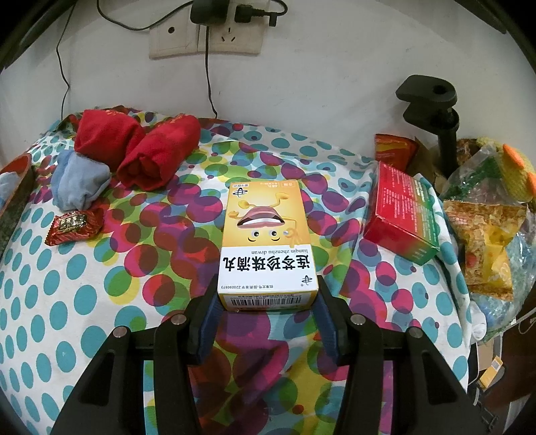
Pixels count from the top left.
**To slide the red cloth roll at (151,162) away from the centre of the photo, which side of it should I push, left or right?
A: right B: left**
A

**The red cloth roll lands on which side, left or right, if the image is flipped side-to-side?
A: left B: right**
B

